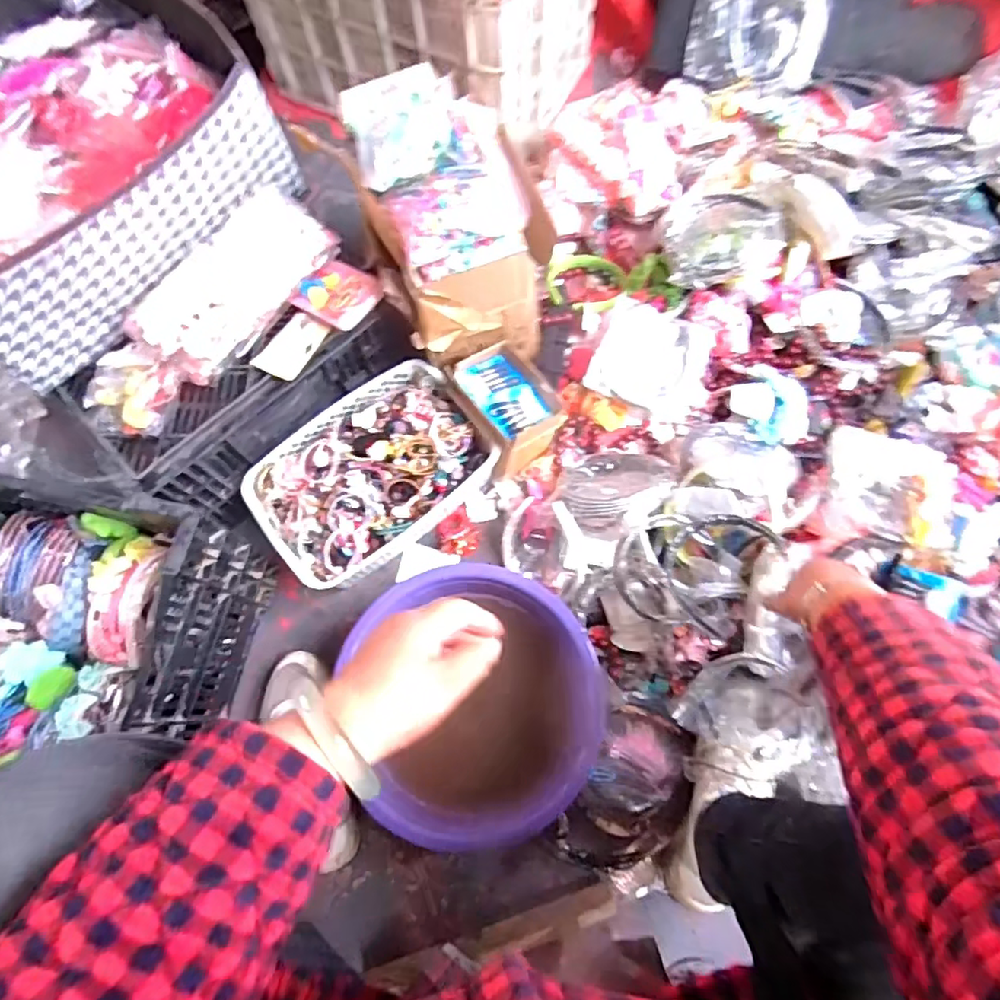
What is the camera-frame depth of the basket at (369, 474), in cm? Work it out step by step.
Edges: (270, 545), (461, 400)
True size across the line of sight ≈ 31.6 cm
Apparent size = sqrt((461 - 270)^2 + (545 - 400)^2) = 240 px
Focal length ≈ 600 px
Depth = focal length * true size / apparent size = 600 * 31.6 / 240 = 79.0 cm
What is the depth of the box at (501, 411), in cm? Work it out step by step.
Edges: (479, 351), (529, 467)
True size across the line of sight ≈ 16.8 cm
Apparent size = sqrt((529 - 479)^2 + (467 - 351)^2) = 126 px
Depth = focal length * true size / apparent size = 600 * 16.8 / 126 = 80.0 cm
